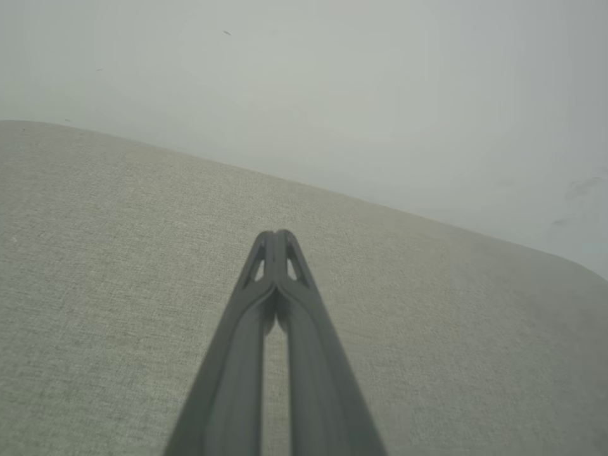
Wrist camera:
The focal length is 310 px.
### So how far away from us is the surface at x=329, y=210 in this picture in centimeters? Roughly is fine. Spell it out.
Forty-one centimetres.

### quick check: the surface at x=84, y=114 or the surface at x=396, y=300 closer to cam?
The surface at x=396, y=300.

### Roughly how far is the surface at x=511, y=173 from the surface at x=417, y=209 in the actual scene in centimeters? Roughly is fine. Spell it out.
Twenty-one centimetres.

